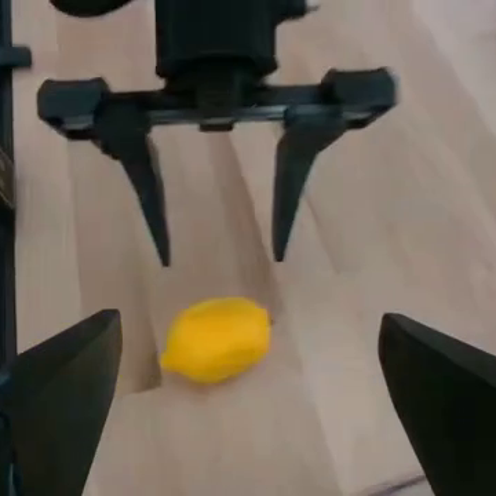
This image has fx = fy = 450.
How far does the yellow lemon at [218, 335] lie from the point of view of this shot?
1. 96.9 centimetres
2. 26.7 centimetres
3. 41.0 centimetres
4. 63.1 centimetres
2.
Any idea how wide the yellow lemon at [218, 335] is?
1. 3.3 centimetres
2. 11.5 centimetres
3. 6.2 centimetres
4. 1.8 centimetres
3.
